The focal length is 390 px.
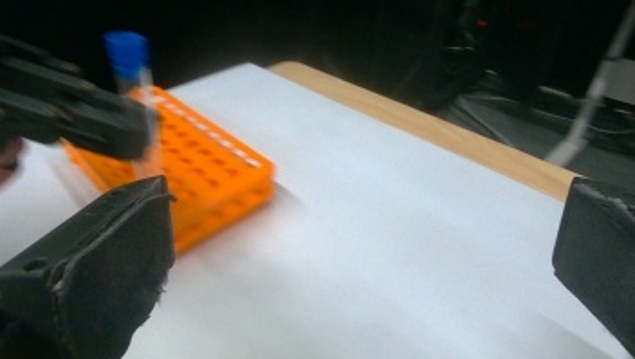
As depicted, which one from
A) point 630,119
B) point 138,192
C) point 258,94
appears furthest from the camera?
point 630,119

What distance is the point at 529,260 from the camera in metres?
0.335

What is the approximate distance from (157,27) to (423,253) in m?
1.071

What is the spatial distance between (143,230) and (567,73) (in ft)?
7.370

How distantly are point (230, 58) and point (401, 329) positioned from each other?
1.293 meters

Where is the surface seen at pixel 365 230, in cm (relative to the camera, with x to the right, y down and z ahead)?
(4.4, 4.6, 36.4)

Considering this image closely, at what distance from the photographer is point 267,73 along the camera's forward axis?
0.646m

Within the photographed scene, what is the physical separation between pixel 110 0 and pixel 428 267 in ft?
3.420

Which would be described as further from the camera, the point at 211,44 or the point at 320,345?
the point at 211,44

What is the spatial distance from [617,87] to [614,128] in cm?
37.4

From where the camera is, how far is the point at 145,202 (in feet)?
0.249

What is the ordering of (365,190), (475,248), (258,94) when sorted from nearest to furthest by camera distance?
1. (475,248)
2. (365,190)
3. (258,94)

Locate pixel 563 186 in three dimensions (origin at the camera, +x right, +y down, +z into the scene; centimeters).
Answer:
(28.6, 0.8, 44.9)

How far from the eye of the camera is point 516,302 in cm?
30.4

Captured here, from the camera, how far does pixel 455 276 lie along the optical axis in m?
0.323

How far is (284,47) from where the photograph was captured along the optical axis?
63.60 inches

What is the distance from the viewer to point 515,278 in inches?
12.63

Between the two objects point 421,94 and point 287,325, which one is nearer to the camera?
point 287,325

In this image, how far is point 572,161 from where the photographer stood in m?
1.531

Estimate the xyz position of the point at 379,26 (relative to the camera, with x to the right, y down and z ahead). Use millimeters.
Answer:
(250, -616, 1552)

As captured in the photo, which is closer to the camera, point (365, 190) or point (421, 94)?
point (365, 190)

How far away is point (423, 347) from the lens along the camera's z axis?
0.275m

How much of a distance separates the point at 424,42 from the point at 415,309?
1408 mm
